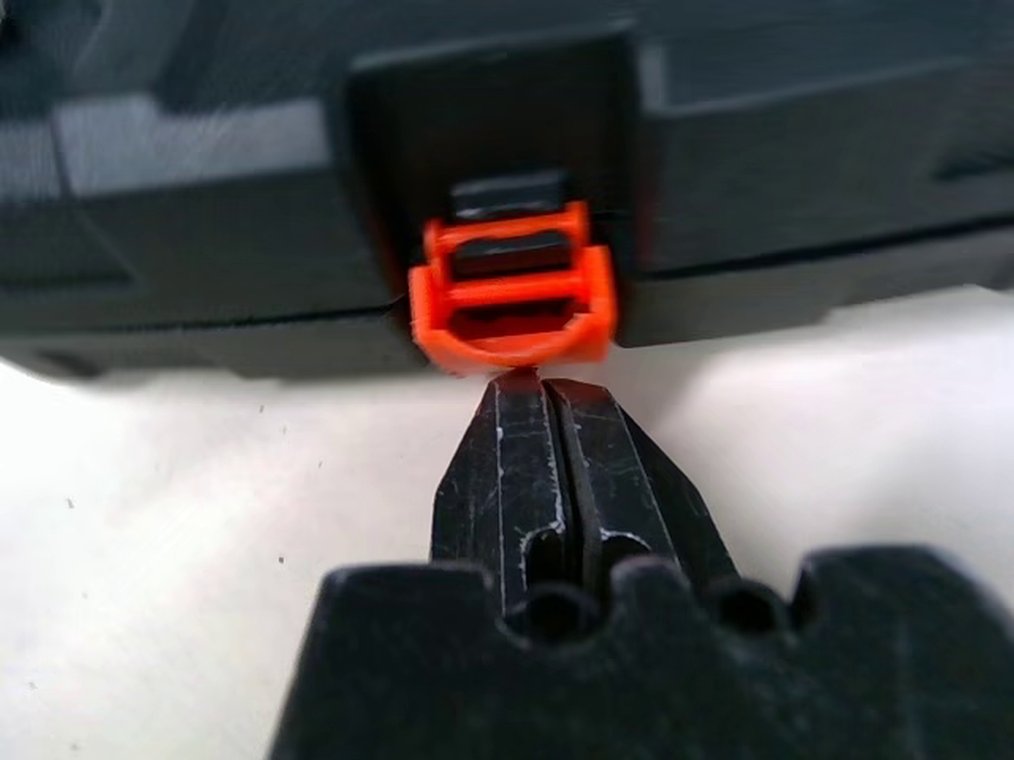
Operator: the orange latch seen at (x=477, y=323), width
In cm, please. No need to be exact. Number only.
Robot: 3
